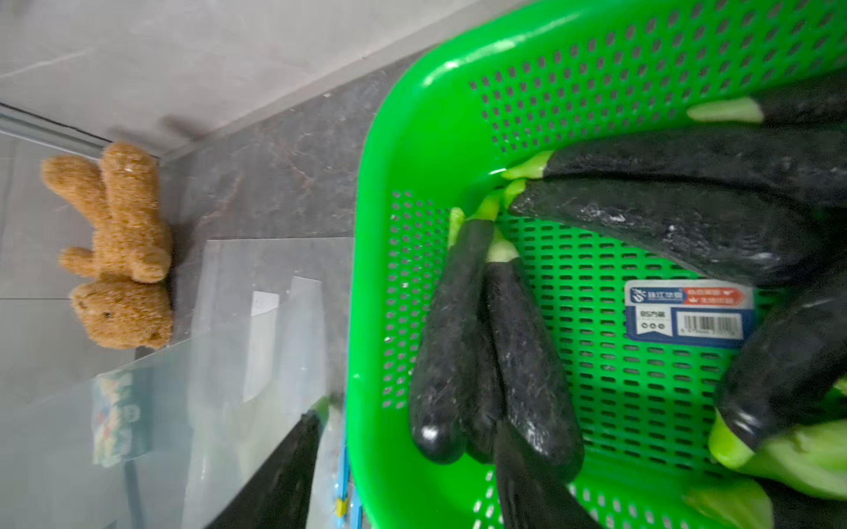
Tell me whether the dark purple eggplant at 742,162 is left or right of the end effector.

Right.

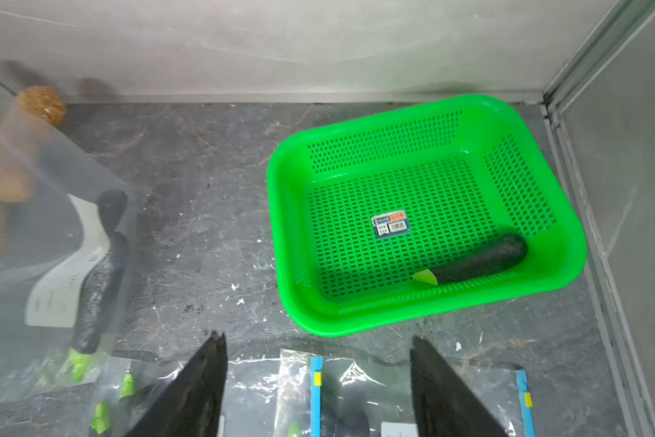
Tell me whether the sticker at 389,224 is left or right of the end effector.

Right.

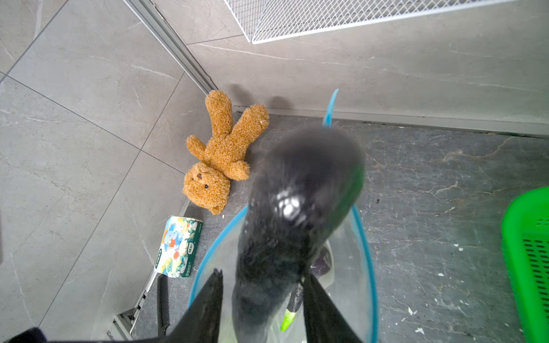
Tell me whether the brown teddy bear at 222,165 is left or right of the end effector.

Left.

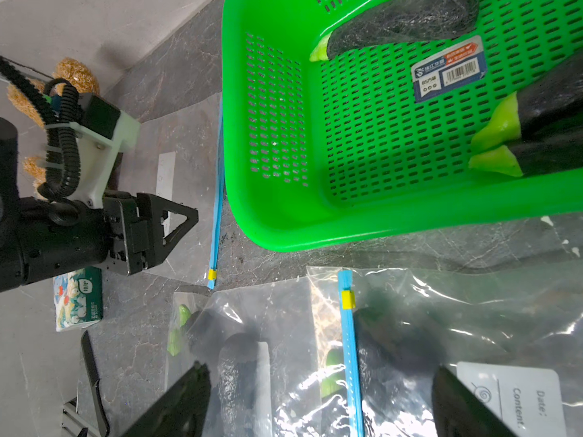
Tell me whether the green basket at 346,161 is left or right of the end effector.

Right.

